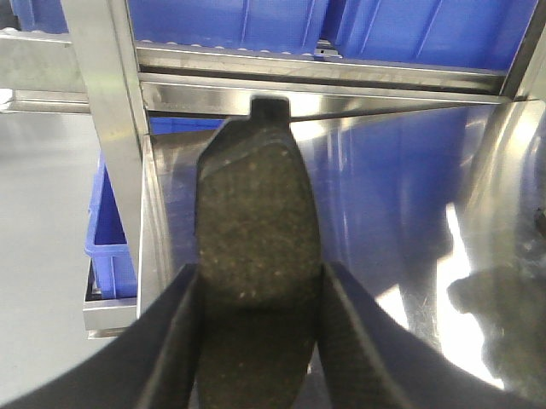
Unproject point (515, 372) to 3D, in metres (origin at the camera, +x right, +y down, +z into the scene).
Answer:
(0.190, 0.141, 0.318)

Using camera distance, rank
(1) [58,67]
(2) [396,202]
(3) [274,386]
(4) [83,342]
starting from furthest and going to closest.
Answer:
(4) [83,342] > (1) [58,67] > (2) [396,202] > (3) [274,386]

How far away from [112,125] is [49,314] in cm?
91.6

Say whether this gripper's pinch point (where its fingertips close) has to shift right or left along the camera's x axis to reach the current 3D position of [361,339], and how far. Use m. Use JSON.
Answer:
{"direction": "right", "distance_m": 0.018}

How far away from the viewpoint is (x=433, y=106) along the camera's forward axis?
0.655m

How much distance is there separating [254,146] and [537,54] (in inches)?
27.16

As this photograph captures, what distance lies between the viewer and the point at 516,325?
1.148 feet

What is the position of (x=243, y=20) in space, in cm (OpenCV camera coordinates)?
(-2.9, -25.0, 64.1)

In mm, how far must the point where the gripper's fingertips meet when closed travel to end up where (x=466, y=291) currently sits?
318

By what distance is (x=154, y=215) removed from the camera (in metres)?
0.448

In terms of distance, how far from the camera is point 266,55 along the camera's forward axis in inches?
23.39

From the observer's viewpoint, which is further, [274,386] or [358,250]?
[358,250]

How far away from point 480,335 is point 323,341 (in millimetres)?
292

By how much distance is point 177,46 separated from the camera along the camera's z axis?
1.873ft

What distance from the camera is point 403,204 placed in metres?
0.466

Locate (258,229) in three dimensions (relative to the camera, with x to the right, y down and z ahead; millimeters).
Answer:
(-1, 11, 106)

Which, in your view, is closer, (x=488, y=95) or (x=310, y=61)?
(x=310, y=61)

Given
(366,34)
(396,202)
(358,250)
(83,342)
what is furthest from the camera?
(83,342)

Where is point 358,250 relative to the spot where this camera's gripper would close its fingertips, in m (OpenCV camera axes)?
(0.093, 0.033, 0.289)

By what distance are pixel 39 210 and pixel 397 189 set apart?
1.441 metres

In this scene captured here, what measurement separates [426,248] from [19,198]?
159.2 cm

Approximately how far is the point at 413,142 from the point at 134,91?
36.9cm

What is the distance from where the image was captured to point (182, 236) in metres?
0.425

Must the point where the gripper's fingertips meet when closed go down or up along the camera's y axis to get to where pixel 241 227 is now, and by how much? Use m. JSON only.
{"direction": "up", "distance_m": 0.020}

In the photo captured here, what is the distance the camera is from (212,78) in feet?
1.865

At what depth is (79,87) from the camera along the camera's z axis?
0.552 m

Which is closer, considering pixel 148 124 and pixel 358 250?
pixel 358 250
